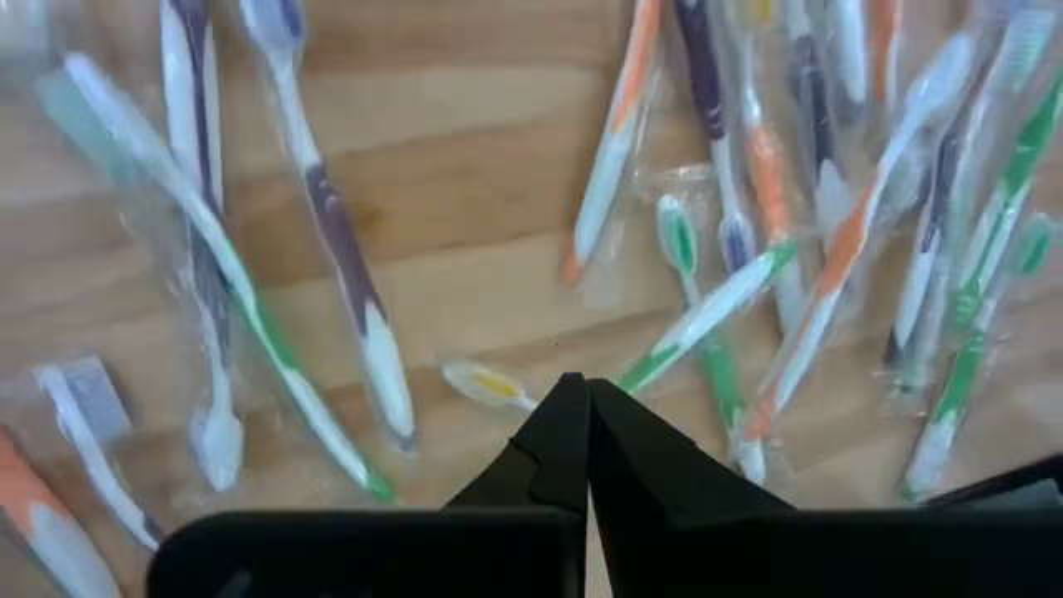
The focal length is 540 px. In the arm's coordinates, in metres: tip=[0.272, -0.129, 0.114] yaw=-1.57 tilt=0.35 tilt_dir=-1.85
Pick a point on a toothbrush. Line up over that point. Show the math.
Toothbrush: pixel (628, 97)
Spot straight below the gripper: (469, 239)
Offset right in the image ≈ 0.059 m
Offset up in the image ≈ 0.049 m
Image right, in the arm's axes = (cos(yaw), sin(yaw)) = (cos(-1.57), sin(-1.57)) = (0.001, -1.000)
Image up, in the arm's axes = (-sin(yaw), cos(yaw)) = (1.000, 0.001)
Move = offset right × image right + offset up × image up = 0.059 × (0.001, -1.000) + 0.049 × (1.000, 0.001) = (0.049, -0.059) m
Goal = tip + move = (0.272, -0.129) + (0.049, -0.059) = (0.321, -0.188) m
Length of the move = √(0.049² + (-0.059)²) = 0.077 m
Already lined up (within 0.02 m)? 0.077 ≥ 0.02, so no
